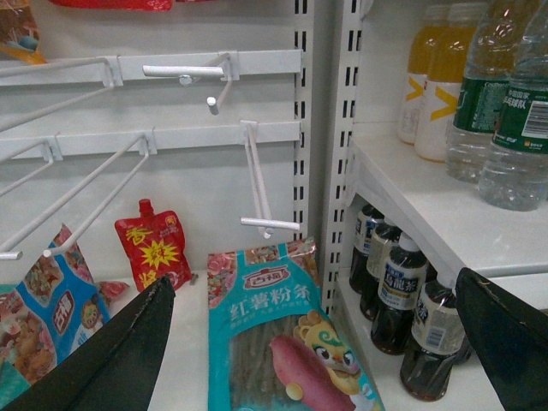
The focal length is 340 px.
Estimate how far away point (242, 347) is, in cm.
45.7
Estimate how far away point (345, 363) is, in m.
0.431
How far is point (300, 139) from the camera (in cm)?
56.5
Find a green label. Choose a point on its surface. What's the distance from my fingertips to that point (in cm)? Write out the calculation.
Where the fingertips would meet: at (311, 292), depth ≈ 10.0 cm
Green label: at (482, 96), depth ≈ 35.8 cm
Forward = object depth − fingertip depth = 35.8 − 10.0 = 25.8 cm
Right of the fingertips ≈ 20.3 cm
Down from the fingertips ≈ -14.8 cm
Straight-line distance = √(forward² + right² + down²) = √(25.8² + 20.3² + (-14.8)²) = 36.0 cm
